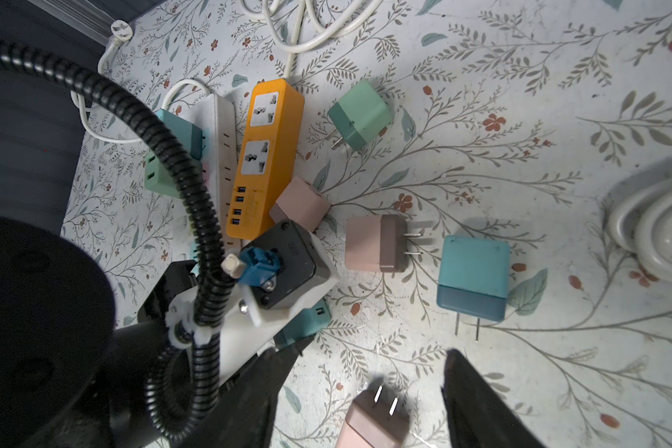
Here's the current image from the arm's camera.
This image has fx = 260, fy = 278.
### How far does the pink plug sit from the gripper fingertips?
a) 11.7 cm
b) 7.1 cm
a

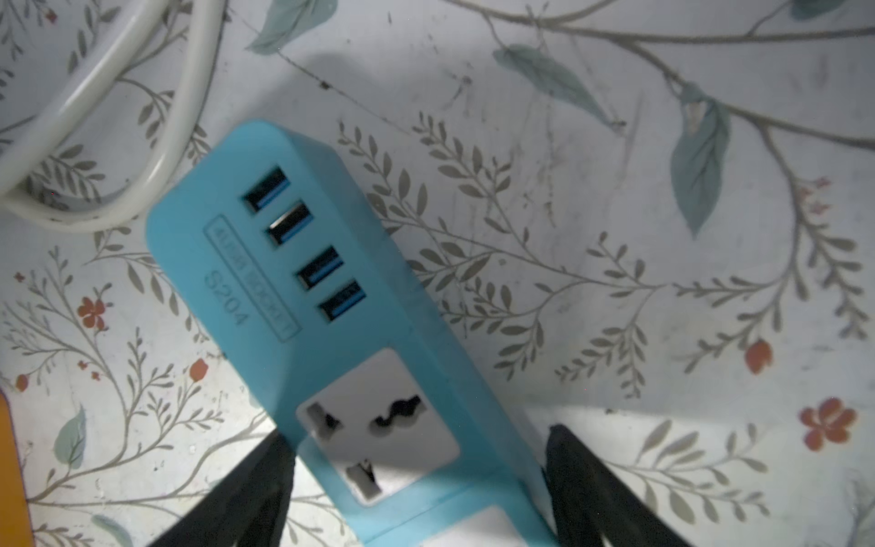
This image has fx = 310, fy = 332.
### How far does the blue power strip seen at (x=331, y=284) sit from the gripper fingertips?
a) 5.6 cm
b) 3.2 cm
a

